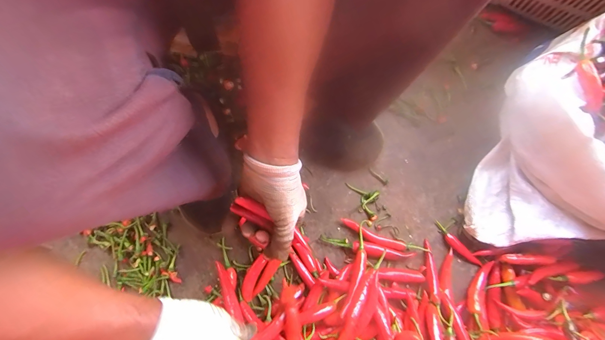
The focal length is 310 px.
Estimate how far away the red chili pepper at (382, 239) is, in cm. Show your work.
Endpoints: (340, 218), (426, 251)
Actual span ≈ 15.6 cm
Span in pixels = √((426 - 340)² + (251 - 218)²) = 92 px
Distance from the camera = focal length · actual span / span in pixels = 310 · 15.6 / 92 = 52.6 cm
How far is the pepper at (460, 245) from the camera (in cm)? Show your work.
Endpoints: (435, 222), (481, 266)
Actual span ≈ 10.8 cm
Span in pixels = √((481 - 435)² + (266 - 222)²) = 64 px
Distance from the camera = focal length · actual span / span in pixels = 310 · 10.8 / 64 = 52.3 cm
